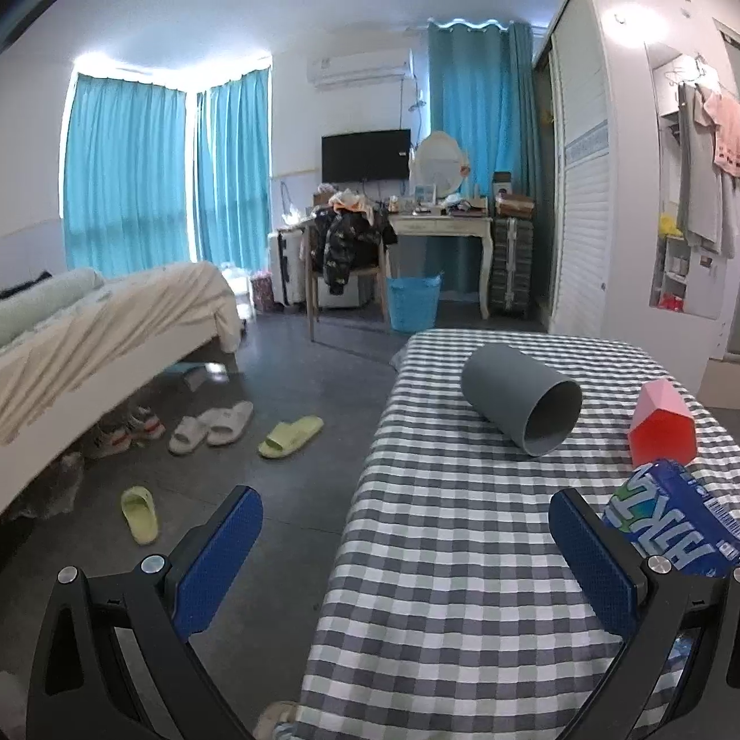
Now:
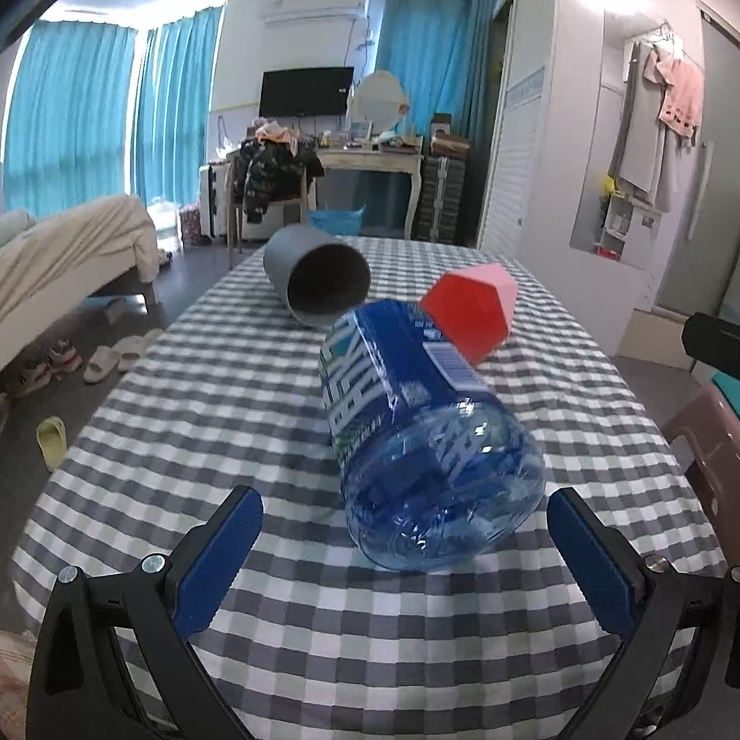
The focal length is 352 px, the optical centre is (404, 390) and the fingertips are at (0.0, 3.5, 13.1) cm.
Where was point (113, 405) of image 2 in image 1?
[364, 560]
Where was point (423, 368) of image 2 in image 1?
[716, 526]
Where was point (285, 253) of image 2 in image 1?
[503, 384]
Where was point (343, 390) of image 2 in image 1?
[660, 547]
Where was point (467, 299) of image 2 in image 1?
[670, 430]
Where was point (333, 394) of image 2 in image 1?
[647, 548]
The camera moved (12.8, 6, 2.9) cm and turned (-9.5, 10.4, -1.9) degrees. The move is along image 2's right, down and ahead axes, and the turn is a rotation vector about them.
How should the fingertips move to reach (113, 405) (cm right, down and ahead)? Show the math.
In image 1: (364, 560)
Lens distortion: too large to triangulate
Depth: about 17.2 cm
Right of the camera: about -19.1 cm
Down from the camera: about 1.0 cm
From the fingertips = (right, down, depth) - fingertips = (-19.1, 1.0, 17.2) - (0.0, 3.5, 13.1) = (-19.1, -2.5, 4.1) cm
Between the fingers? no
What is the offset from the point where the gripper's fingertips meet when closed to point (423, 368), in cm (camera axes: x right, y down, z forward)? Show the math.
In image 1: (716, 526)
Lens distortion: too large to triangulate
Depth: about 12.2 cm
Right of the camera = (x - centre x) * depth / focal length = (423 - 404) * 12.2 / 352 = 0.7 cm
Down from the camera = (y - centre y) * depth / focal length = (368 - 390) * 12.2 / 352 = -0.8 cm
From the fingertips = (right, down, depth) - fingertips = (0.7, -0.8, 12.2) - (0.0, 3.5, 13.1) = (0.7, -4.3, -0.9) cm
Between the fingers? no
